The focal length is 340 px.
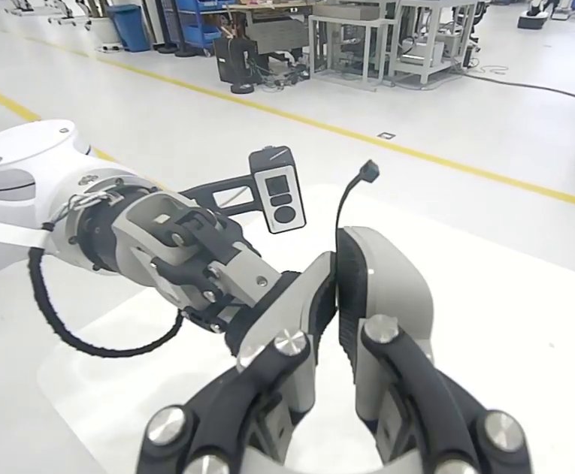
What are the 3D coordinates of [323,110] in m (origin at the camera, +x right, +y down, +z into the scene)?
(0.372, -1.193, 3.213)

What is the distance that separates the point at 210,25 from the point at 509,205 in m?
4.53

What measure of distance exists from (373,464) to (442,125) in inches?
119.49

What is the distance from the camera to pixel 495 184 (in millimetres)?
2008

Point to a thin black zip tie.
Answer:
(367, 172)

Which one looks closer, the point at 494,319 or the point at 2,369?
the point at 494,319

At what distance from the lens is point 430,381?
0.07 m

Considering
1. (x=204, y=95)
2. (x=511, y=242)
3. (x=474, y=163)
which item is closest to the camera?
(x=511, y=242)

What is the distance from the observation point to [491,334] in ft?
1.36

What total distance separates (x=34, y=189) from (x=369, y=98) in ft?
11.83

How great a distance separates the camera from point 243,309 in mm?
195

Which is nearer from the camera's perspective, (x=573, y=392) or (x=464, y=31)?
(x=573, y=392)

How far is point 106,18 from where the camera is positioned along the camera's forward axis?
5.20 m

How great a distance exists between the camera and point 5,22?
19.159ft

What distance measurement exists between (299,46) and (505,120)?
2514 mm

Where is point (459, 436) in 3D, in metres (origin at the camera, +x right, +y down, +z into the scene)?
(0.033, 0.038, 0.057)

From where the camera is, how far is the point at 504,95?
11.118ft

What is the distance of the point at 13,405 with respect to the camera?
1150mm
